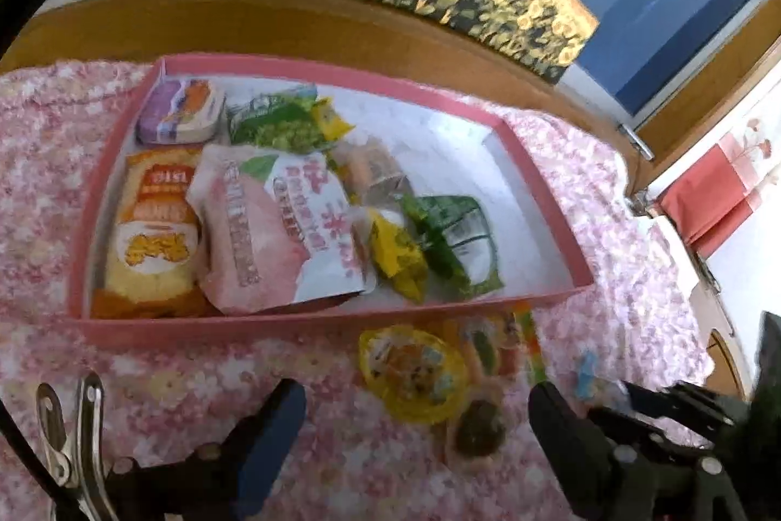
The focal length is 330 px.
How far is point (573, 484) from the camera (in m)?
0.073
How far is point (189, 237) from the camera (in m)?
0.100
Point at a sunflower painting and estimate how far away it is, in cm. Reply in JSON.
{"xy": [520, 17], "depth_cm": 25.2}
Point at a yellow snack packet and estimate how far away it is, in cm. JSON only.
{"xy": [397, 255], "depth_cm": 14.1}
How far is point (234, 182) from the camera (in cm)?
10.3
